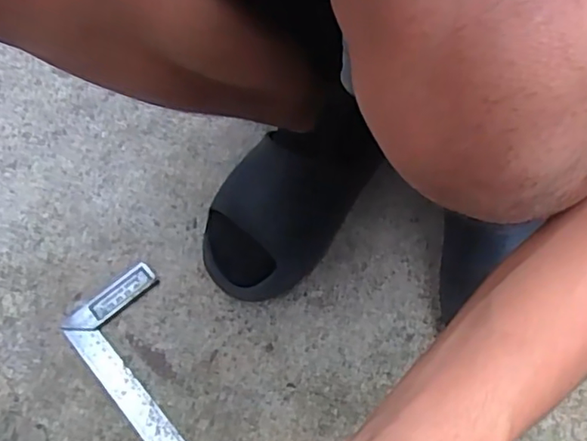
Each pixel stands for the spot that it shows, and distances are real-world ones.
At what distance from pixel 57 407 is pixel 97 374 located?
44 mm

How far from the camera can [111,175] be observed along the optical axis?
2.192 ft

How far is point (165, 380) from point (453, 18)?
0.464 meters

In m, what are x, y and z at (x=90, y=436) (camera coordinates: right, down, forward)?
(-0.183, 0.195, 0.527)

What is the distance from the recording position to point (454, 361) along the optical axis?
231 millimetres

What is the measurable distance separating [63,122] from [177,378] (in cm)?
35.6

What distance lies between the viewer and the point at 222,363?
55.3cm

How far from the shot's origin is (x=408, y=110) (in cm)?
18.9

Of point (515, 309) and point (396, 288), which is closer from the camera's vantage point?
point (515, 309)

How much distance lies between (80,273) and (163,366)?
0.139 metres

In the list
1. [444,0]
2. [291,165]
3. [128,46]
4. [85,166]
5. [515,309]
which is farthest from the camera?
[85,166]

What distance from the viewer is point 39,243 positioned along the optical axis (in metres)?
0.632

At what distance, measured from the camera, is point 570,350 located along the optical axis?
235 mm

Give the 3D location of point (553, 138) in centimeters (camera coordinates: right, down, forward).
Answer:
(7.7, -2.4, 17.2)

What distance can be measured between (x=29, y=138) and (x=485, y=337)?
62.8cm

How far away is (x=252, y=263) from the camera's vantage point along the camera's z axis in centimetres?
56.8

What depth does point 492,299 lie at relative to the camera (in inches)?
10.15

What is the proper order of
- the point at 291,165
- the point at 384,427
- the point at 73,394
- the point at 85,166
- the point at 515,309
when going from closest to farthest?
the point at 384,427 < the point at 515,309 < the point at 73,394 < the point at 291,165 < the point at 85,166

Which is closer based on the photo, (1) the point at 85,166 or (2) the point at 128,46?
(2) the point at 128,46

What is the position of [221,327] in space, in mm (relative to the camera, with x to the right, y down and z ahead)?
(-70, 105, 570)

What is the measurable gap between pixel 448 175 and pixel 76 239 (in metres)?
0.522

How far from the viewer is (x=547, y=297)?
0.813 feet

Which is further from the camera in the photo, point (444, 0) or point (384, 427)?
point (384, 427)
